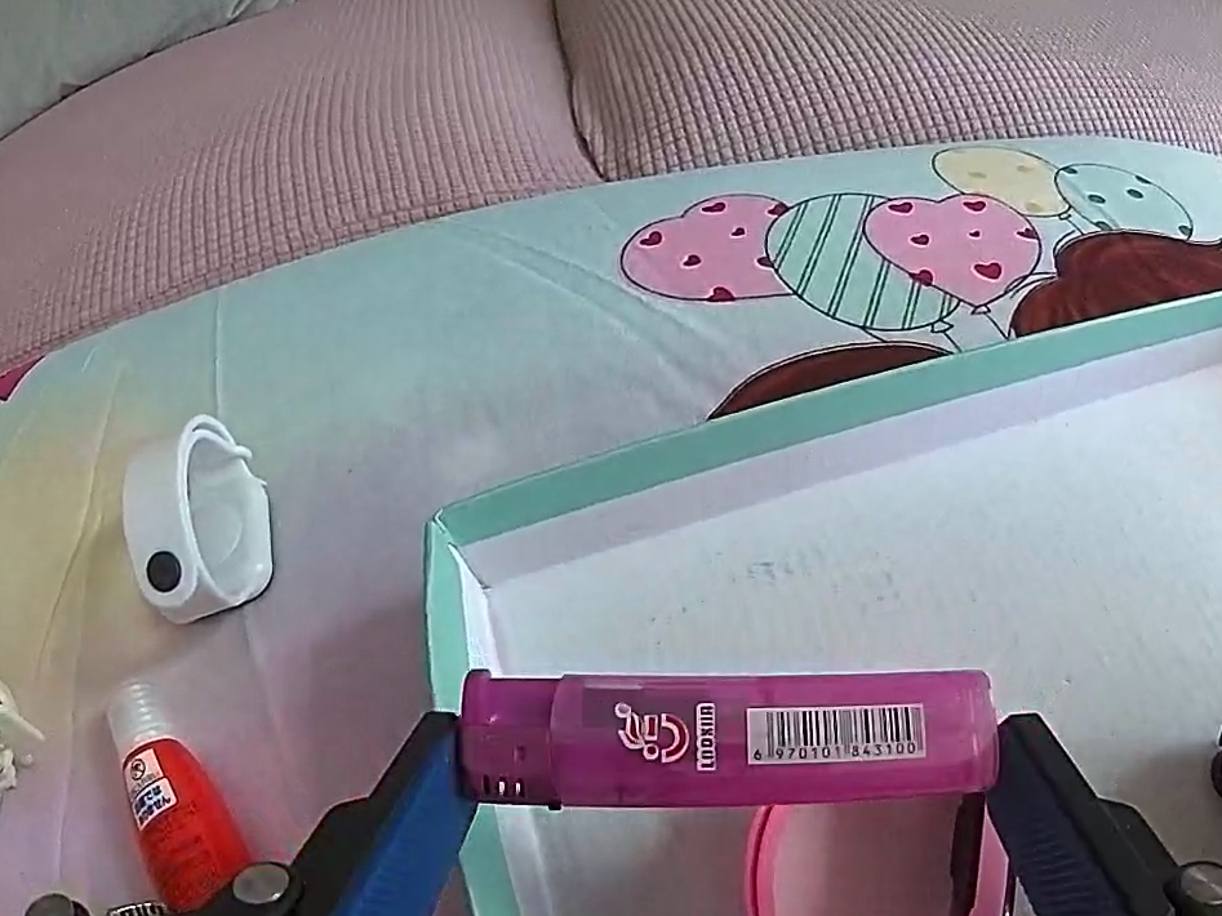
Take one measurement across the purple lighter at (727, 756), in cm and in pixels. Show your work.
Actual size ≈ 1.9 cm
Edge pixels: (727, 676), (727, 805)
Apparent size = 805 − 676 = 129 px
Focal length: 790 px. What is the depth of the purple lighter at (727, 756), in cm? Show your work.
Distance = focal length × actual size ÷ apparent size = 790 × 1.9 ÷ 129 = 11.6 cm
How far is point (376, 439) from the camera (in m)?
0.21
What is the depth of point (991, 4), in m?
0.41
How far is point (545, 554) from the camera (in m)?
0.18
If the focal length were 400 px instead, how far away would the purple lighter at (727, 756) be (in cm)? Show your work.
Distance = focal length × actual size ÷ apparent size = 400 × 1.9 ÷ 129 = 5.9 cm
